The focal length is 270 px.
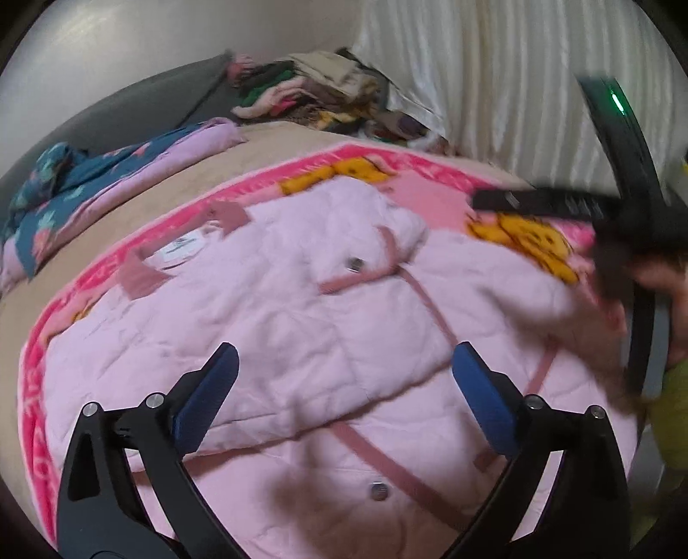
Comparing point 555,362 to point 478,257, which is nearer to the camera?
point 555,362

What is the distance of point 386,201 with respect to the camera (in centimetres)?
32.2

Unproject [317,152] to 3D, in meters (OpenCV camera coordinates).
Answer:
(-0.070, -0.336, 0.673)

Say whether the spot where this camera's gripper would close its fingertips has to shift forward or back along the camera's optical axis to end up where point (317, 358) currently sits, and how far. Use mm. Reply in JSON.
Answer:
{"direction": "forward", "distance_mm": 48}

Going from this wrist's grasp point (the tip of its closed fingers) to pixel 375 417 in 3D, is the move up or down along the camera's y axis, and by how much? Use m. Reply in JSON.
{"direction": "down", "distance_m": 0.059}

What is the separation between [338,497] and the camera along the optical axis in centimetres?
11.4

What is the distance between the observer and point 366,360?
185 mm

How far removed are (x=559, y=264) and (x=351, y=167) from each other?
0.437m

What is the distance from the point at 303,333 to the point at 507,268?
8.22 inches

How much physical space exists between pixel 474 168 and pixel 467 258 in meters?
0.406

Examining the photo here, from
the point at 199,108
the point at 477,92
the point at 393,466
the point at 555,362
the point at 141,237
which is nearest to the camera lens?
the point at 393,466

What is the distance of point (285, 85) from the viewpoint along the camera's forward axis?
127.8 centimetres

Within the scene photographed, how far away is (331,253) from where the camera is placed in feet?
0.824

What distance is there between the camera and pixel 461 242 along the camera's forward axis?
0.900ft

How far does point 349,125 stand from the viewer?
5.130 ft

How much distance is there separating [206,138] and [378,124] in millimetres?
1052

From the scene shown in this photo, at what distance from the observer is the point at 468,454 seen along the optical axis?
122 mm

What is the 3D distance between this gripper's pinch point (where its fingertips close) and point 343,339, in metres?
0.063

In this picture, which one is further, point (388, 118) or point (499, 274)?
point (388, 118)

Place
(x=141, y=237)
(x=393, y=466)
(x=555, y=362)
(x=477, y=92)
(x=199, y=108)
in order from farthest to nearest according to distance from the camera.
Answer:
(x=199, y=108), (x=477, y=92), (x=141, y=237), (x=555, y=362), (x=393, y=466)

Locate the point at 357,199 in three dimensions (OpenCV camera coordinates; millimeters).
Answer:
(18, -94, 325)

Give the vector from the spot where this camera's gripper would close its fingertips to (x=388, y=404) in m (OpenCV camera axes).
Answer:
(0.030, 0.052, 0.028)

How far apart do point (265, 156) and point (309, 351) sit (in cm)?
76.1

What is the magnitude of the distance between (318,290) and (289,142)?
0.829 metres

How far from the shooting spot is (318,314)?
204 mm

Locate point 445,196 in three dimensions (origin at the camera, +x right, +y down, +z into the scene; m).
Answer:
(0.176, -0.133, 0.418)
